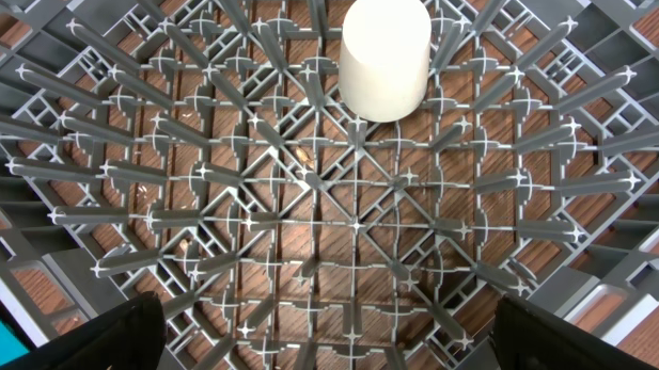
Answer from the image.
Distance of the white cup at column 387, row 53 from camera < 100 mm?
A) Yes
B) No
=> B
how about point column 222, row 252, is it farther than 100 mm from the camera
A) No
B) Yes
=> B
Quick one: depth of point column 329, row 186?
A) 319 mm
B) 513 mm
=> A
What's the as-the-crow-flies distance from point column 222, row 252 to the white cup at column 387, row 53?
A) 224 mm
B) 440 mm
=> A
